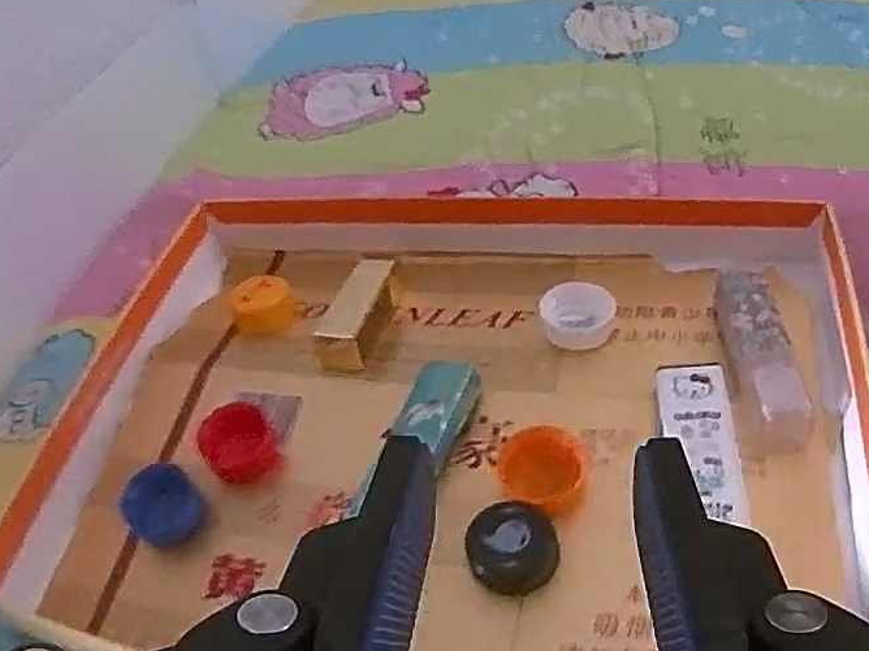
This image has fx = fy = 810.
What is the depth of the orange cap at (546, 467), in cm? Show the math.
Physical size ≈ 3.3 cm
Edge pixels: (500, 446), (587, 486)
Size in the image = √((587 - 500)² + (486 - 446)²) = 96 px
Depth = focal length · physical size / size in the image = 810 · 3.3 / 96 = 27.8 cm
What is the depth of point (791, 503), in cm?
25.4
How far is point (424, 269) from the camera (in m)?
0.371
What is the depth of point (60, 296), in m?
0.394
